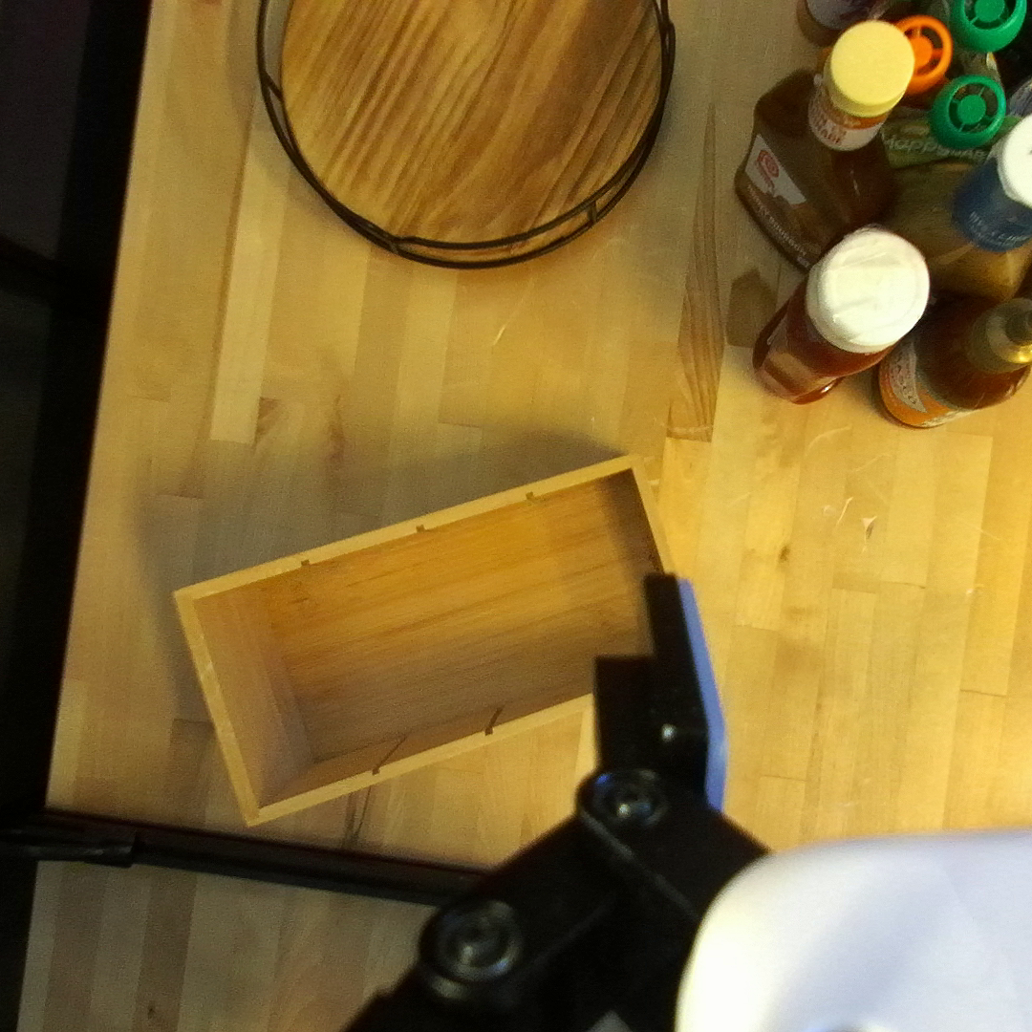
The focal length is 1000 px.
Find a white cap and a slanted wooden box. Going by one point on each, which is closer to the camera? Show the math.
White cap: pixel (869, 277), depth ≈ 46.5 cm
Slanted wooden box: pixel (391, 646), depth ≈ 61.4 cm
Comparison: 46.5 < 61.4
Closer: white cap
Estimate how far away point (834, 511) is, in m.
0.613
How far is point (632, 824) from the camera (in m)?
0.102
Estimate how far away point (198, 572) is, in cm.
62.7
